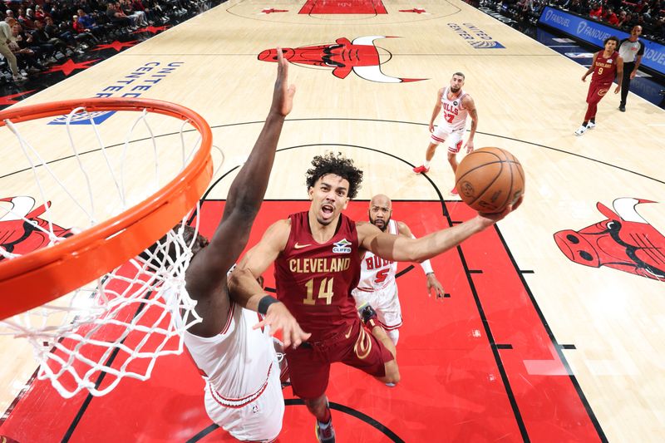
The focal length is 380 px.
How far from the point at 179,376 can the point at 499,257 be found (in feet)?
11.2

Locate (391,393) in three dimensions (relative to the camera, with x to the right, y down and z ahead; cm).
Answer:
(46, 134, 295)

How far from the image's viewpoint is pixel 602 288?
384cm

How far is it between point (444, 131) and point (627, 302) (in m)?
2.95

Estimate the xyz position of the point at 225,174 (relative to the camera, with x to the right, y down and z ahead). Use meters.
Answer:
(-1.60, -0.70, 5.68)

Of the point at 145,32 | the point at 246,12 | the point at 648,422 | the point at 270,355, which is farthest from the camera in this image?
the point at 246,12

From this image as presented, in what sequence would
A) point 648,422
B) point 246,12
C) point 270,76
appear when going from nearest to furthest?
point 648,422, point 270,76, point 246,12

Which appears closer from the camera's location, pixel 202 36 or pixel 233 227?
pixel 233 227

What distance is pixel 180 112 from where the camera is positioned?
2139 millimetres

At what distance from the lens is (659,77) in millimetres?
9891

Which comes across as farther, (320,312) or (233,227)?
(320,312)

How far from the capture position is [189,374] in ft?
10.1

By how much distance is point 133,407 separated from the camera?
2850 millimetres

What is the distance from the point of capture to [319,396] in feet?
8.09

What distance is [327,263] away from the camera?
2.28m

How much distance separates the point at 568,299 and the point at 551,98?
654 cm

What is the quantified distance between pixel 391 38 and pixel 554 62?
5217 millimetres

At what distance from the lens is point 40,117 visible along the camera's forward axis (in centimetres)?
218

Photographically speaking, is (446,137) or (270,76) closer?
(446,137)

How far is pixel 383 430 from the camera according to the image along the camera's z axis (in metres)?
2.72

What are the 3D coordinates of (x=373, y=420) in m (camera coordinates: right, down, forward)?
(0.30, 1.45, 2.77)

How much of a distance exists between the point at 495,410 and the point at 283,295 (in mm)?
1859

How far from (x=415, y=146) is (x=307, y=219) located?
4649mm
